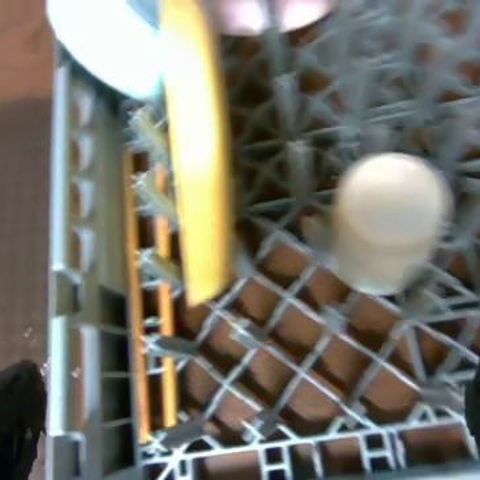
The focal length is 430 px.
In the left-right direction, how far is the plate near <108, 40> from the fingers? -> Left by 10.0 cm
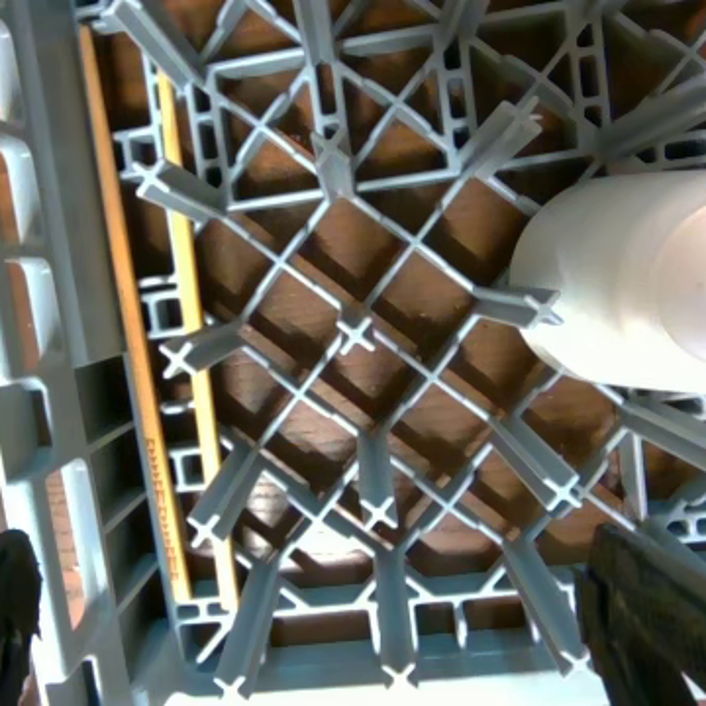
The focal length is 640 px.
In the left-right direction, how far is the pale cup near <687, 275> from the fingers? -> Right by 9.7 cm
